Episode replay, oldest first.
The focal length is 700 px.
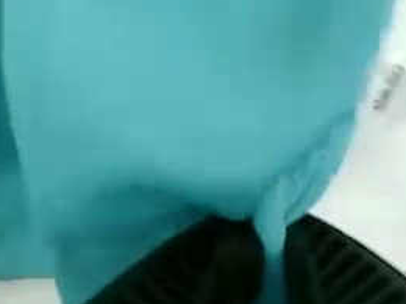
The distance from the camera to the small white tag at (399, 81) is 16.3 centimetres.
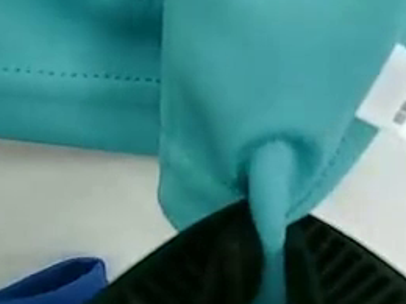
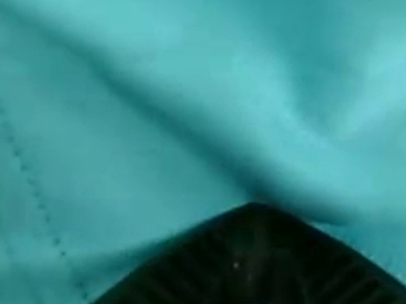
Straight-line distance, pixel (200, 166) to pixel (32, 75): 3.0 centimetres.
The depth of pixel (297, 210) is 11.9 centimetres.
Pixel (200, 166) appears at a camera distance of 11.9 centimetres.
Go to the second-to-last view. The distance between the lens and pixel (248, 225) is 12.7 centimetres.
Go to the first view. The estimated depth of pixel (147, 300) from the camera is 10.5 centimetres.
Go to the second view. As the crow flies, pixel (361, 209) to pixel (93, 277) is 7.1 centimetres.
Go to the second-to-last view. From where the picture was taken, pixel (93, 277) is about 19.0 centimetres away.
